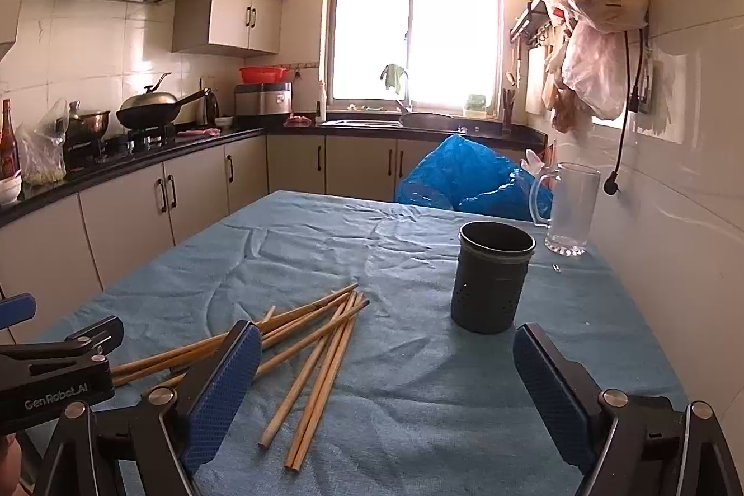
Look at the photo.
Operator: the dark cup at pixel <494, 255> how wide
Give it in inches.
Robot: It measures about 2.8in.
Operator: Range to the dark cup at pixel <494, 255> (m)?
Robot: It's about 0.309m away.
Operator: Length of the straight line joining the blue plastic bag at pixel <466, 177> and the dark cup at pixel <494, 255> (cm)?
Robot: That's roughly 67.4cm.
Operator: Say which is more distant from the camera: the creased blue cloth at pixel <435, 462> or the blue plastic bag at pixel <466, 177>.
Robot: It would be the blue plastic bag.
